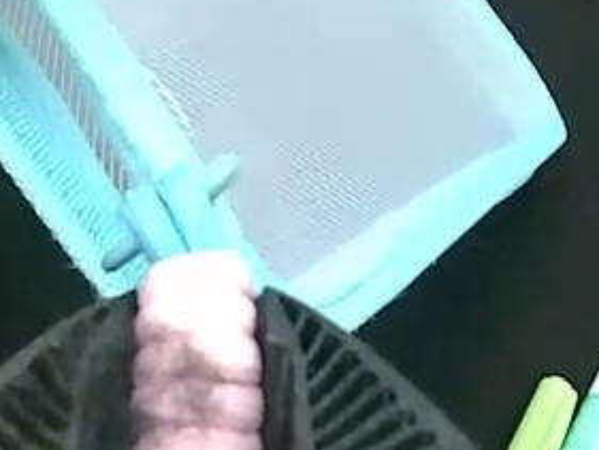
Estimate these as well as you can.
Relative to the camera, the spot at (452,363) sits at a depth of 0.310 m.
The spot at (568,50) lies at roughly 0.352 m from the camera.
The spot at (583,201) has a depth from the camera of 0.337 m.
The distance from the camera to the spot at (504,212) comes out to 0.329 m.
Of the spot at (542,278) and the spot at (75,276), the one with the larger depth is the spot at (542,278).
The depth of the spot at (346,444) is 0.103 m.
